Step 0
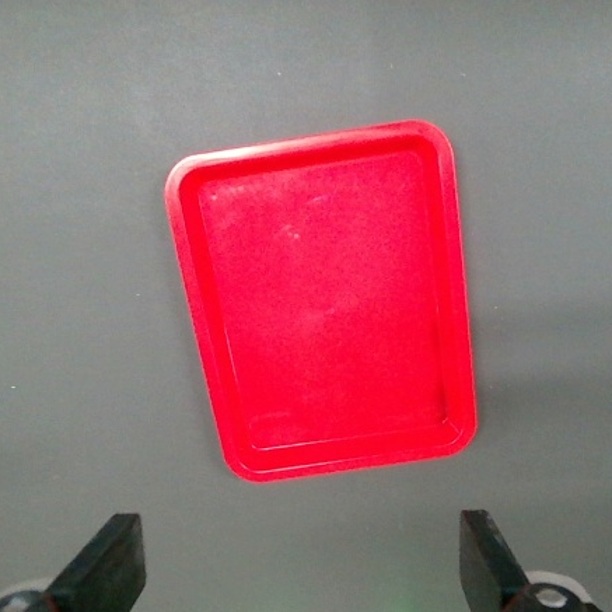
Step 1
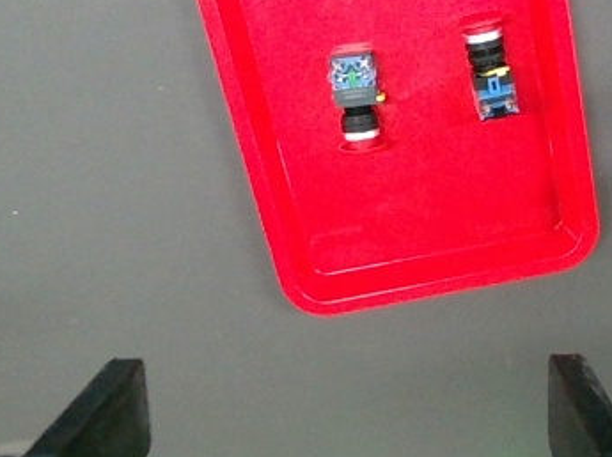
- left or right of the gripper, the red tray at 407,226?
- Right
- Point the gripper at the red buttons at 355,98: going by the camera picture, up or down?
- Up
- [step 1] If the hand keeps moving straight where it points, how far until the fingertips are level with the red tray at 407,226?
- 16.4 inches
